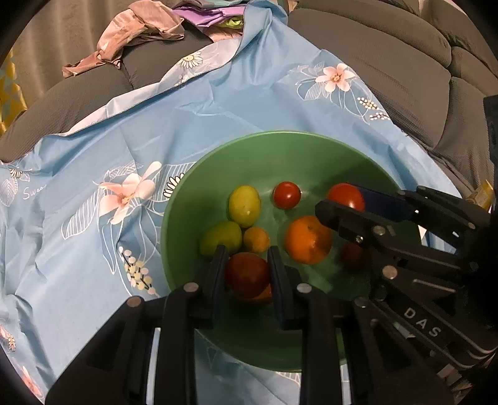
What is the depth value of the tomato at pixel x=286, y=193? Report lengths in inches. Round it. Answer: 8 inches.
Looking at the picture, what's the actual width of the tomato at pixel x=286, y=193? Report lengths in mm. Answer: 32 millimeters.
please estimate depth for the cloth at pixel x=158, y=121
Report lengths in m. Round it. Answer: 0.34 meters.
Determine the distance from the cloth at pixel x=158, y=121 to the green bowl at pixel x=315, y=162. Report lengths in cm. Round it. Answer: 32 centimeters.
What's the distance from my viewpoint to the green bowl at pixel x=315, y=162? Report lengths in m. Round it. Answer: 0.20 meters.
